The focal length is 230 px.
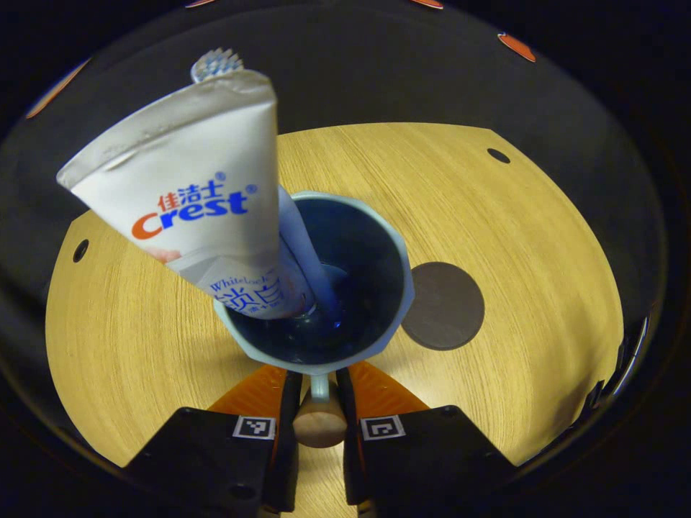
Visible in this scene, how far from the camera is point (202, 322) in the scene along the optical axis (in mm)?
204

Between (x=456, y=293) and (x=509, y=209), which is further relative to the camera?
(x=509, y=209)

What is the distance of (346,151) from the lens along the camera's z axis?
0.32m

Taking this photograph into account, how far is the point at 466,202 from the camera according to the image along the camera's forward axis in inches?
10.97

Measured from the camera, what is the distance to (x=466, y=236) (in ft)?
0.82

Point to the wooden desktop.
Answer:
(527,237)

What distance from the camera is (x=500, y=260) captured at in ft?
0.79

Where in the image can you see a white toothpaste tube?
(196, 194)

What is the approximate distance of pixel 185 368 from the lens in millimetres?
174

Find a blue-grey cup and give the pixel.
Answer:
(401, 288)

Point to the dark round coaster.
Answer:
(442,306)

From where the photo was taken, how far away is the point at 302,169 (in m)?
0.29

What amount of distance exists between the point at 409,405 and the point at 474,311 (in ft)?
0.55

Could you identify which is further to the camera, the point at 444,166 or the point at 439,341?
the point at 444,166

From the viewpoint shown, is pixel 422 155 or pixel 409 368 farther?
pixel 422 155

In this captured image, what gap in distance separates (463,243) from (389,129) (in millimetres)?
279

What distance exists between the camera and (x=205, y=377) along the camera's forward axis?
0.17m

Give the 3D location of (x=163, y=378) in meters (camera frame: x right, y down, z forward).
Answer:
(-0.197, 0.152, 0.163)

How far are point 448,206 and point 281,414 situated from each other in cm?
29.6

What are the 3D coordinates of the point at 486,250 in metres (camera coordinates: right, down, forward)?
(0.174, -0.013, 0.245)

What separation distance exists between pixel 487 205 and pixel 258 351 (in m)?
0.34
